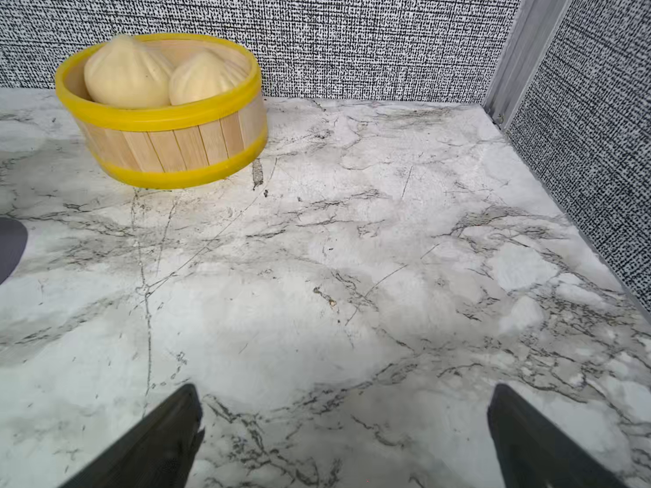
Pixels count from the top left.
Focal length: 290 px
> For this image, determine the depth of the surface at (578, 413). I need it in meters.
Its depth is about 0.159 meters.
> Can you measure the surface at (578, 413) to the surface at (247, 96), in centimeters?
Approximately 31.6 centimeters.
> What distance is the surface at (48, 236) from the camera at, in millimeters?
It's 236 millimeters away.
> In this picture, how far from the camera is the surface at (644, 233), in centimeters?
That's 25.2 centimeters.
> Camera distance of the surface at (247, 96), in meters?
Looks like 0.261 meters.
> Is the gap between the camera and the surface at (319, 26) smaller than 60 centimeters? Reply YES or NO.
YES
